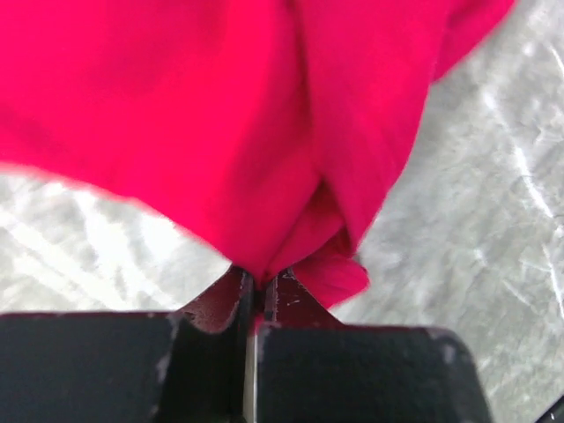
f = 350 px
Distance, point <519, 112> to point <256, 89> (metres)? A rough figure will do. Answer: Approx. 0.11 m.
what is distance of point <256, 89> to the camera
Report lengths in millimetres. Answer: Approx. 135 mm.
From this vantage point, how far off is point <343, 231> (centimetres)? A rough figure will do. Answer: Approx. 15 cm.
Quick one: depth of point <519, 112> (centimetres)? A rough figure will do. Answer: Approx. 15 cm.
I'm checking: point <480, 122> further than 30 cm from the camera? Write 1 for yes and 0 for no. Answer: 0
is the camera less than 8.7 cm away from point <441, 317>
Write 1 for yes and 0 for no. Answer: 0
